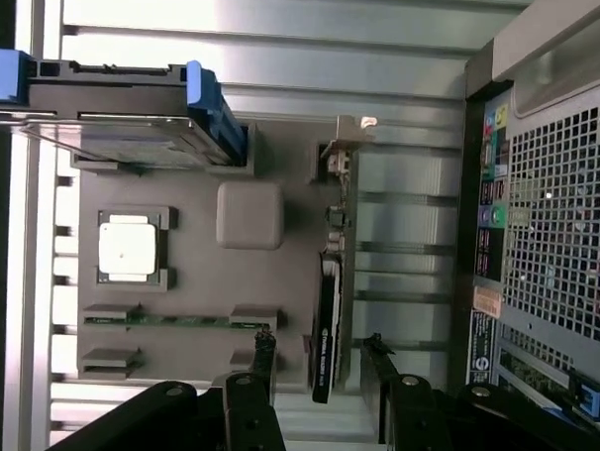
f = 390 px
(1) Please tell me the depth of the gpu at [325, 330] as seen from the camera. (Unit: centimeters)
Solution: Around 23.5 centimeters.
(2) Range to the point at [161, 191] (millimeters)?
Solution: It's 306 millimeters away.
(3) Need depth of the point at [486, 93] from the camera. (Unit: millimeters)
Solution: Roughly 280 millimeters from the viewpoint.
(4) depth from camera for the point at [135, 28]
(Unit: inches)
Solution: Close to 12.3 inches.
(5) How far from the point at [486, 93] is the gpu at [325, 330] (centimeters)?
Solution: Somewhere around 20.4 centimeters.
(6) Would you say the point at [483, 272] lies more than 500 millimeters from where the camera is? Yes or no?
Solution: No
